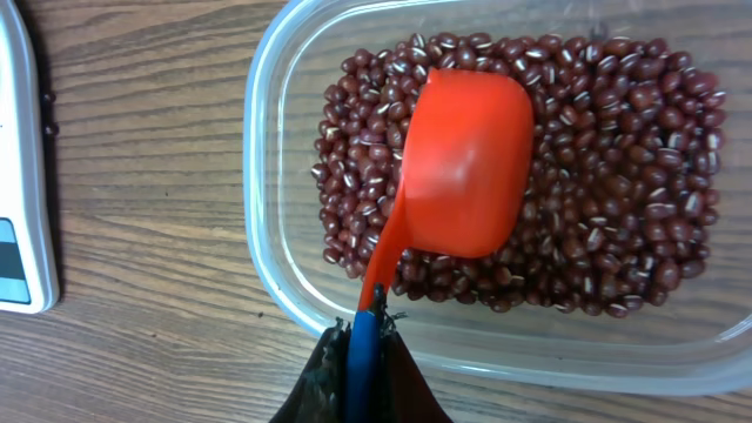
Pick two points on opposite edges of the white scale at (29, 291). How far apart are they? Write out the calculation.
Real size ≈ 16.4 cm
Edge pixels: (29, 41), (29, 313)
Size in pixels = 313 - 41 = 272 px
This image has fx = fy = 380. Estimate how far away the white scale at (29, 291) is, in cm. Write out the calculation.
Distance = focal length × real size / size in pixels = 380 × 16.4 / 272 = 22.9 cm
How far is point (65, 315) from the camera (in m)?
0.247
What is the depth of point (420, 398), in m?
0.061
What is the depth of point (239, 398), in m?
0.219
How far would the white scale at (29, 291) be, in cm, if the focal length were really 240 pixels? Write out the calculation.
Distance = focal length × real size / size in pixels = 240 × 16.4 / 272 = 14.5 cm
